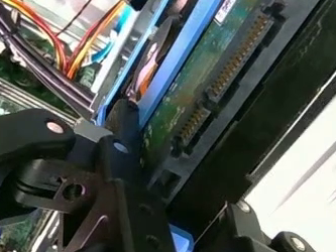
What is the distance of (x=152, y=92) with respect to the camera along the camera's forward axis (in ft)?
0.490

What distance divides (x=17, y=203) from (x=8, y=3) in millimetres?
198

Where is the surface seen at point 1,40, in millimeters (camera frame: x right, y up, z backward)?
(-142, 73, -335)

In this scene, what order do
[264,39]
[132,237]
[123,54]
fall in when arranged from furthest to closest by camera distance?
1. [123,54]
2. [264,39]
3. [132,237]

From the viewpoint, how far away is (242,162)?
4.67 inches

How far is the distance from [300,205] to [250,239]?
360mm

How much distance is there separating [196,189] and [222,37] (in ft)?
0.146

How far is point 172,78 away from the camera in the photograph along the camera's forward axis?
0.461 ft

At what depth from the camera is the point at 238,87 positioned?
111 mm

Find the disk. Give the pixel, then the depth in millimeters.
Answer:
(231, 58), 111 millimeters

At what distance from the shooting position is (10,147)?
3.60 inches

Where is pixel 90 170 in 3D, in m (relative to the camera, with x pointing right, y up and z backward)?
(-0.022, -0.012, -0.109)

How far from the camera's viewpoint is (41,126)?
106 mm

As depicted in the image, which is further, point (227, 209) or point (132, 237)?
point (227, 209)

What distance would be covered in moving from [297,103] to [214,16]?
0.039 m

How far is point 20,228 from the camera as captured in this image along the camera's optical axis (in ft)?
1.418

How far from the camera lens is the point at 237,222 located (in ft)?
0.376

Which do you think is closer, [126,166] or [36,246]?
[126,166]
